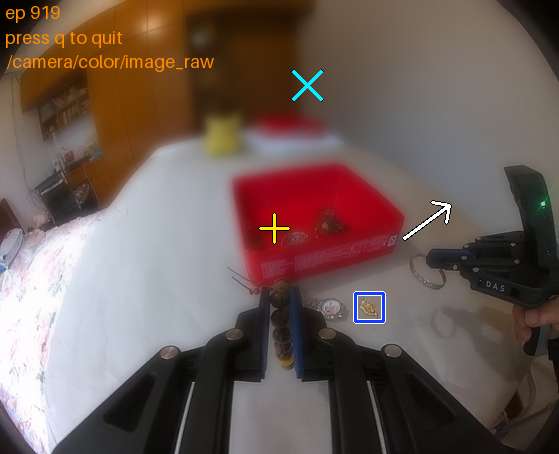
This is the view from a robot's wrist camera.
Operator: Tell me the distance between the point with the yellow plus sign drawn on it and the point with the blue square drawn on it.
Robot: 21.4 centimetres
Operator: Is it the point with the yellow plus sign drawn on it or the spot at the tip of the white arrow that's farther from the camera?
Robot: the spot at the tip of the white arrow
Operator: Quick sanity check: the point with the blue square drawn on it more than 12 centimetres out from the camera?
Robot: yes
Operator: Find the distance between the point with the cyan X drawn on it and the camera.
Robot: 211.6 centimetres
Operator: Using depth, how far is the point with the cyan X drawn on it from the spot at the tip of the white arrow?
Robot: 243.0 centimetres
